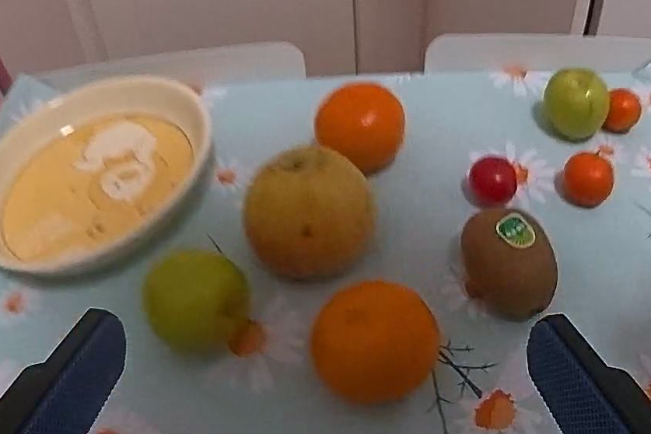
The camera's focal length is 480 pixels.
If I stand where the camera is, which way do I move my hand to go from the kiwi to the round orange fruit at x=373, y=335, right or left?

Left

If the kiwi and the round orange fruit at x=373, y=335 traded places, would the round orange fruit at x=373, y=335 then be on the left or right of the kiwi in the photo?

Right

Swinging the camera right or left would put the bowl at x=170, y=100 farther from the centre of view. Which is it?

Right

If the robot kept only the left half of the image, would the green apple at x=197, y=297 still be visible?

Yes

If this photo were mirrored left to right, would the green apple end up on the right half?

Yes

